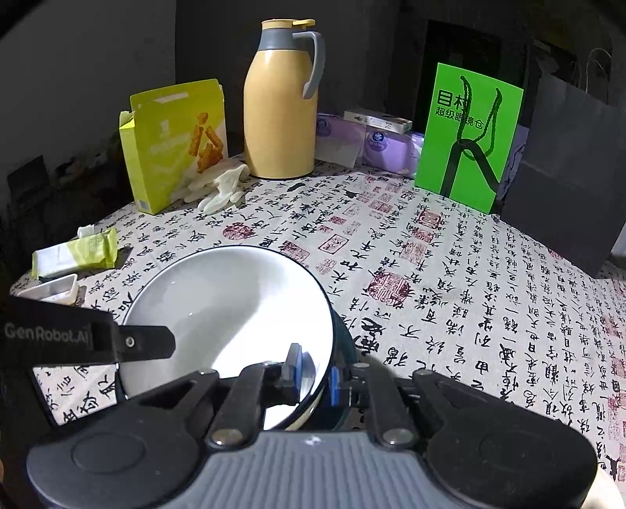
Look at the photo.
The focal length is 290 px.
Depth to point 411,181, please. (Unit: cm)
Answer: Its depth is about 59.0cm.
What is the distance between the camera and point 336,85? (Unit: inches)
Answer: I'd say 92.8in.
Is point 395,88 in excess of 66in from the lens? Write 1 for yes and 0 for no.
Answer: 1
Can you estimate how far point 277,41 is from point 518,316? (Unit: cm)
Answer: roughly 57.0cm
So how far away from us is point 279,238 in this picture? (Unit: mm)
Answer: Roughly 382mm.
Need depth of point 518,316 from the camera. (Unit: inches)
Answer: Approximately 11.9in.
